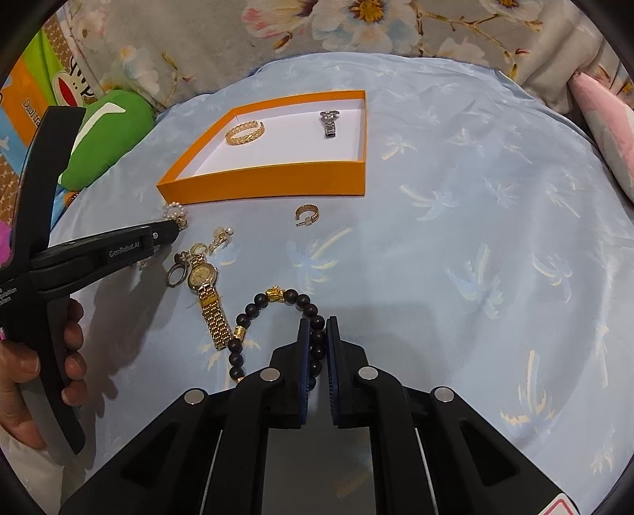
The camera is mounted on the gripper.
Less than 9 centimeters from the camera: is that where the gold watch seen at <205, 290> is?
No
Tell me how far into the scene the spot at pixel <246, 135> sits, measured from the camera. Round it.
27 centimeters
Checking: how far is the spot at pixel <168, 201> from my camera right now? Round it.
22 centimeters
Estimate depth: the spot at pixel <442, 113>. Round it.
26 centimeters
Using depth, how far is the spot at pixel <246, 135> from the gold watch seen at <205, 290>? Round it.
22 centimeters
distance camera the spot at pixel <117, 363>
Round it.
13 centimeters
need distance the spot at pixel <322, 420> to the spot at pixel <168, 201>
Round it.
25 centimeters
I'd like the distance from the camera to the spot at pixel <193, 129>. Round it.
36 centimeters
